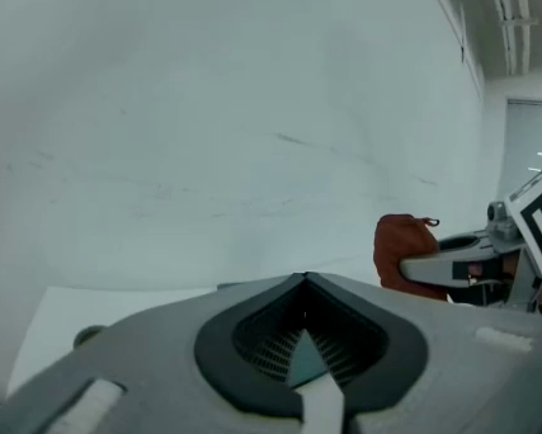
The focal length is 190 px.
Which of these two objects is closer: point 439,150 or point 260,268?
point 260,268

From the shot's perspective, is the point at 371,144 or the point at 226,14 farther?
the point at 371,144

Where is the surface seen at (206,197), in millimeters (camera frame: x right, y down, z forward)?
(-115, -33, 340)

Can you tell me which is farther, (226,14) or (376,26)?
(376,26)

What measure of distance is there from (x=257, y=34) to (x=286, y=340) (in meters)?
0.435

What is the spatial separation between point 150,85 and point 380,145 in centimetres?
58.3

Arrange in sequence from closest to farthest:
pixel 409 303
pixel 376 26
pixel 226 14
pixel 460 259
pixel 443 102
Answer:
pixel 409 303, pixel 460 259, pixel 226 14, pixel 376 26, pixel 443 102

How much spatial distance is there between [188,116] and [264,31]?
0.220 m

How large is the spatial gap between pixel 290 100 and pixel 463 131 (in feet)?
4.939

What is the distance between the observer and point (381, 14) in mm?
328

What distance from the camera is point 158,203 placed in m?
0.309

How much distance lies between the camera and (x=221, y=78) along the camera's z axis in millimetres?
276

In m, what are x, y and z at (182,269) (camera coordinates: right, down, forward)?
(-0.167, 0.101, 0.360)

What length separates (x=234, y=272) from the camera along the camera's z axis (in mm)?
408

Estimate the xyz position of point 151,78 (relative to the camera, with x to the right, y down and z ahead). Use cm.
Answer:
(-19.8, -20.3, 23.6)

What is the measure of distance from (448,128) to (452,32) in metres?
0.744

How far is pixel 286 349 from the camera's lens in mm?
100

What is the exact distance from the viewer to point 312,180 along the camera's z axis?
1.388 feet

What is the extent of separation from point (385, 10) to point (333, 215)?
2.320 feet

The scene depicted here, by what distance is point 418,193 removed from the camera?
68.9cm

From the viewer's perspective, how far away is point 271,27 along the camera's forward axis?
0.264m

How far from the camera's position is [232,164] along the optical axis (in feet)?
1.114

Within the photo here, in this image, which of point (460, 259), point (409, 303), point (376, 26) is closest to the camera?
point (409, 303)
